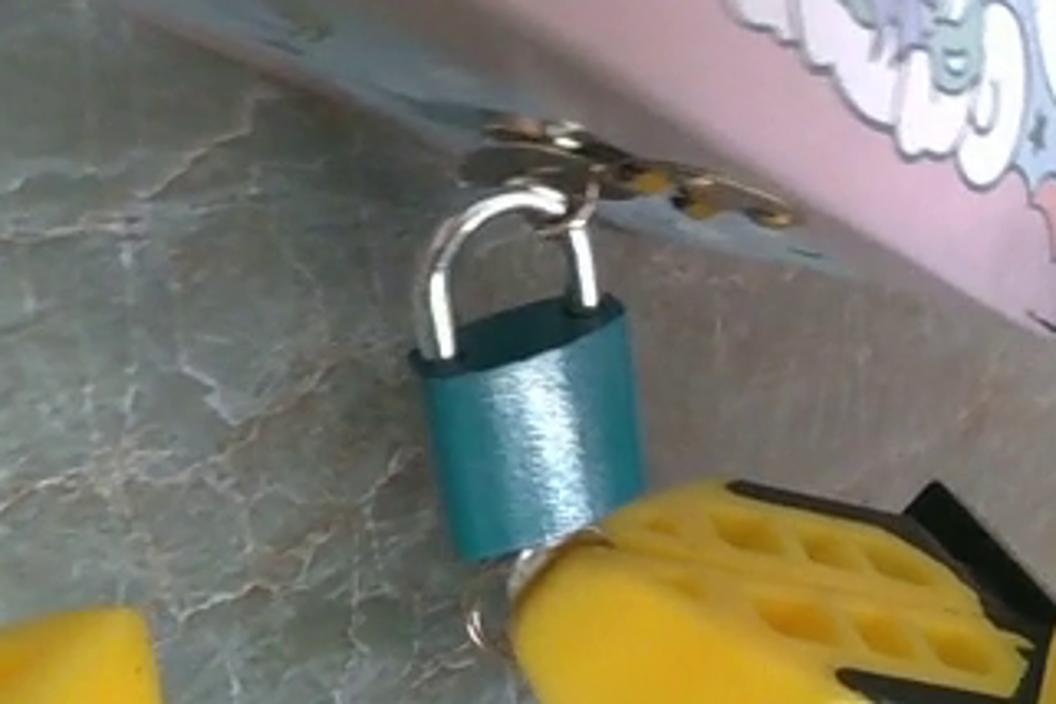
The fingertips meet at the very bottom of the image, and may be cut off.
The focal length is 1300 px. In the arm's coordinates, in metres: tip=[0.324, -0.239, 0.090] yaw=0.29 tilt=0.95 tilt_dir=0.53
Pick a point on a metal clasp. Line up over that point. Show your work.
Metal clasp: at (616, 176)
Going straight down, the gripper lands at: (16, 411)
Offset right in the picture ≈ 0.039 m
Offset up in the picture ≈ 0.025 m
Picture right, in the arm's axes = (cos(yaw), sin(yaw)) = (cos(0.29), sin(0.29)) = (0.958, 0.286)
Picture up, in the arm's axes = (-sin(yaw), cos(yaw)) = (-0.286, 0.958)
Move = offset right · picture right + offset up · picture up = 0.039 · (0.958, 0.286) + 0.025 · (-0.286, 0.958) = (0.030, 0.035) m
Goal = tip + move = (0.324, -0.239) + (0.030, 0.035) = (0.354, -0.204) m
Distance to move = √(0.030² + 0.035²) = 0.046 m
Already lined up (within 0.02 m)? 0.046 ≥ 0.02, so no
